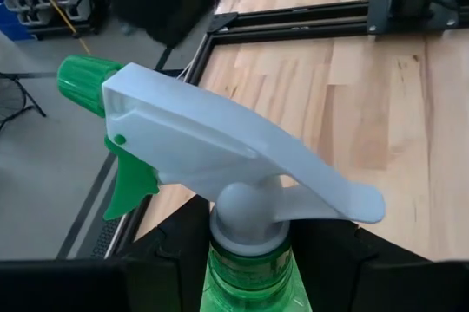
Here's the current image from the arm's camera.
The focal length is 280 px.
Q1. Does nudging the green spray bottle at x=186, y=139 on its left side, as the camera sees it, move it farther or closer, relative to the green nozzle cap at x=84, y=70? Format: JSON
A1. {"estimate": "farther"}

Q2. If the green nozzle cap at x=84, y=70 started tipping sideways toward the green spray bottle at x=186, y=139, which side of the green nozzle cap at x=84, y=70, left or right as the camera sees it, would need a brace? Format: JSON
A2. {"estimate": "right"}

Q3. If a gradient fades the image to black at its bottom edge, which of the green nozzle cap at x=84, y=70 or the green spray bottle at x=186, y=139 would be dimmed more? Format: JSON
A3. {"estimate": "the green spray bottle"}

